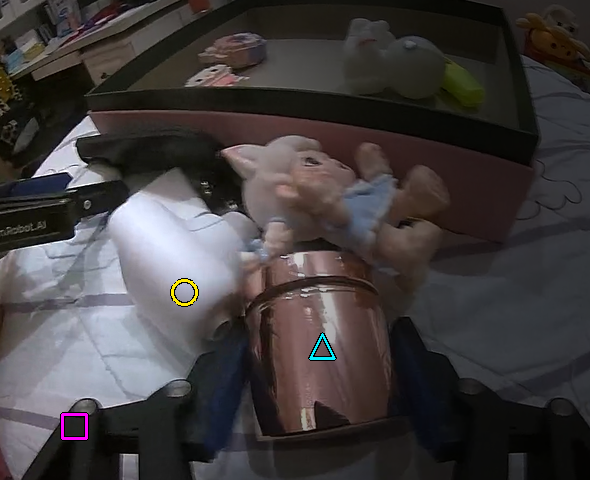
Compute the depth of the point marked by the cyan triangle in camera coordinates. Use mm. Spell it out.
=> eighty-seven millimetres
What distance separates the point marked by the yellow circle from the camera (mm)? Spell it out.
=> one hundred two millimetres
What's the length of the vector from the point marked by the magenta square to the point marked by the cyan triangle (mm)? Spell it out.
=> seventy-one millimetres
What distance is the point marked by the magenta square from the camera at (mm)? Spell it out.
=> fifty-nine millimetres
